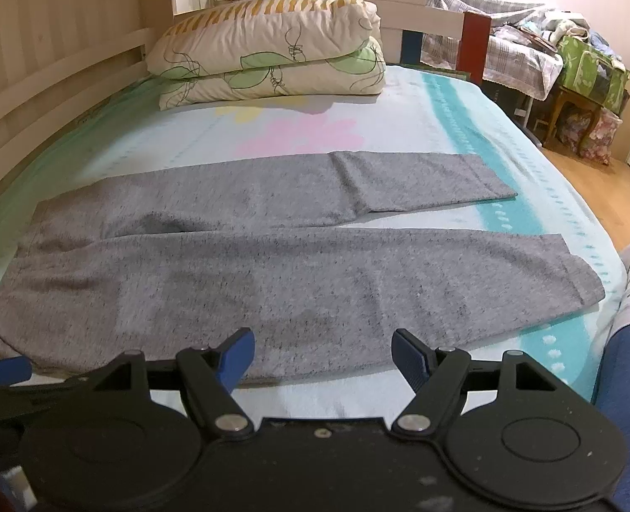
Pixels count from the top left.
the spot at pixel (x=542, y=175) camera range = 44.6 centimetres
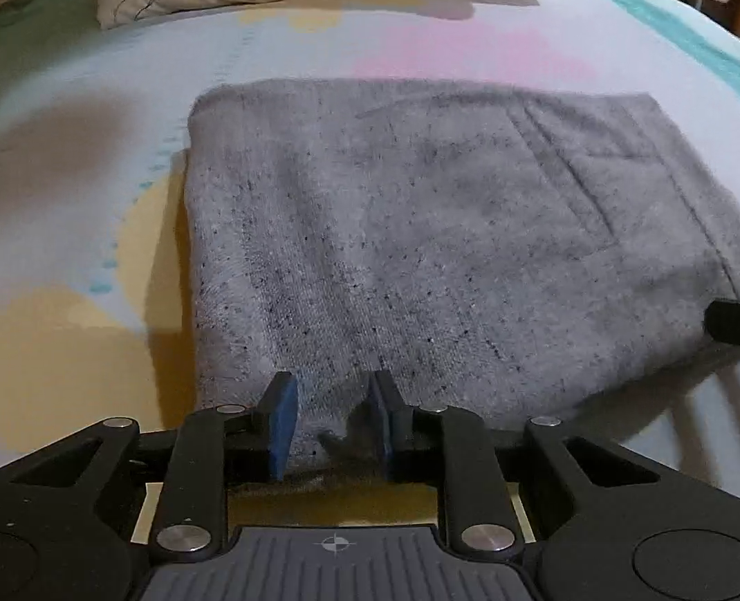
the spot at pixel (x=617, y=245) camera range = 18.2 centimetres
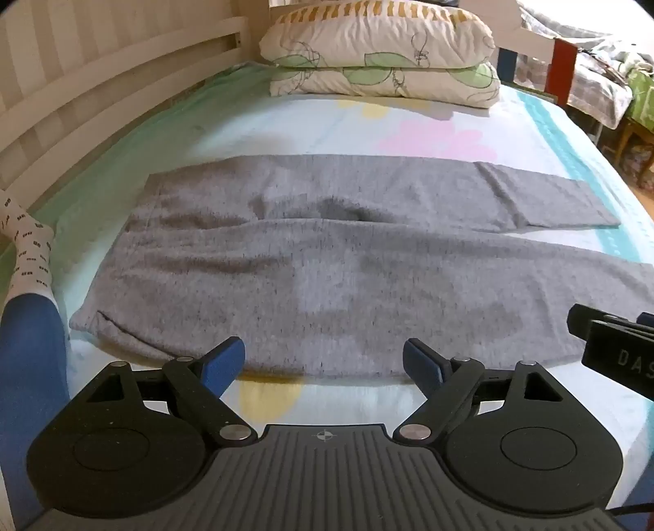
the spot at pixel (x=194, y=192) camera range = 41.1 centimetres
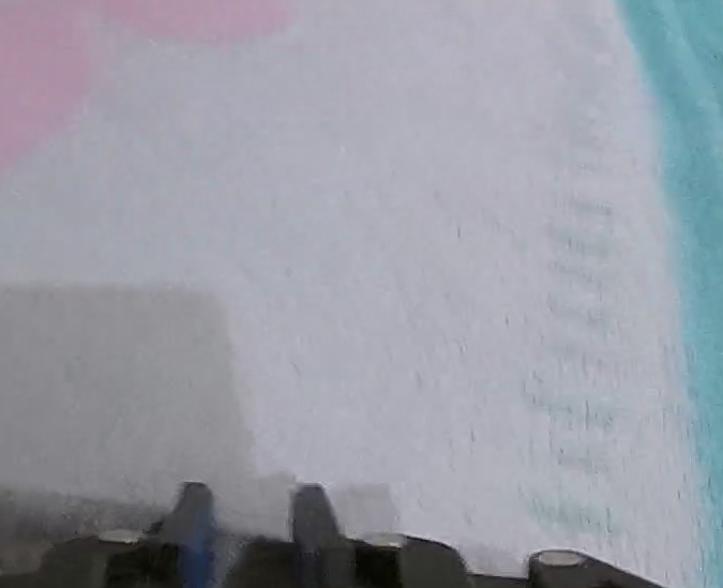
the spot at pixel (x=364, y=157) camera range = 27.4 centimetres
